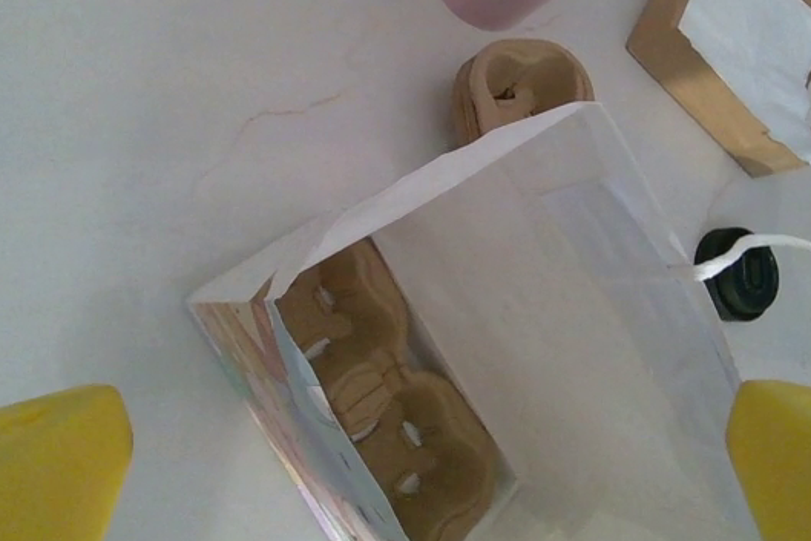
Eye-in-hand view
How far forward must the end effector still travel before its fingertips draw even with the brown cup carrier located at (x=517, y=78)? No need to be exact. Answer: Roughly 37 cm
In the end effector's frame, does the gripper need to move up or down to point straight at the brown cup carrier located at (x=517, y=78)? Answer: Down
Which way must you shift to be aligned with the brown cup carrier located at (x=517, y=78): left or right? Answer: Right
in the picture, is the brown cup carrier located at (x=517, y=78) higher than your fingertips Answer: Yes
